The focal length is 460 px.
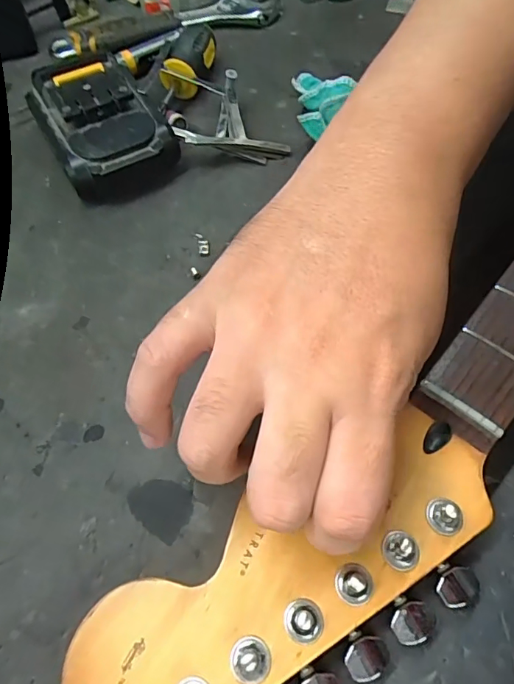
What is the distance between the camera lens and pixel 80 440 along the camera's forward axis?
233 mm

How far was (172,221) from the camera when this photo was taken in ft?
0.992

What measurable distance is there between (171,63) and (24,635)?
362mm

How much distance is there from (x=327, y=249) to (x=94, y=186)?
0.196m

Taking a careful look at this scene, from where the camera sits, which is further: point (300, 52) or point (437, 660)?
point (300, 52)

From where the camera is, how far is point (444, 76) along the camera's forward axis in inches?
7.10

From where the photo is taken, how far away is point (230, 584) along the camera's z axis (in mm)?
184

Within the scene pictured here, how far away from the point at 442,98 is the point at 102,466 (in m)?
0.222

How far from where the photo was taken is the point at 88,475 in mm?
225

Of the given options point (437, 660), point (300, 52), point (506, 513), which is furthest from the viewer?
point (300, 52)

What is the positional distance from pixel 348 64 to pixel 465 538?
1.229 feet

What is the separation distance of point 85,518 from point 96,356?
0.086 metres

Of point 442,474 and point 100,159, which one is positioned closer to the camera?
point 442,474

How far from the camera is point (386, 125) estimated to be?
0.178 metres

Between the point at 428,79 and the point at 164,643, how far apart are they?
0.241 metres

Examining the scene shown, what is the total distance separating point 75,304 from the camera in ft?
0.886

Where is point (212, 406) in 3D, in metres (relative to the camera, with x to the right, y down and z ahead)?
(-0.015, 0.022, 0.154)

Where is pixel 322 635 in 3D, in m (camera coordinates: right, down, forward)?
(0.025, 0.112, 0.174)

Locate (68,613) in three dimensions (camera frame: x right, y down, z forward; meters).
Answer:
(-0.081, 0.117, 0.197)

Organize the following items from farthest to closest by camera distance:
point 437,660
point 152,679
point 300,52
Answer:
point 300,52
point 437,660
point 152,679

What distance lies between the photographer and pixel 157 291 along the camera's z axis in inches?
10.72

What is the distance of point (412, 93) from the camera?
0.180m
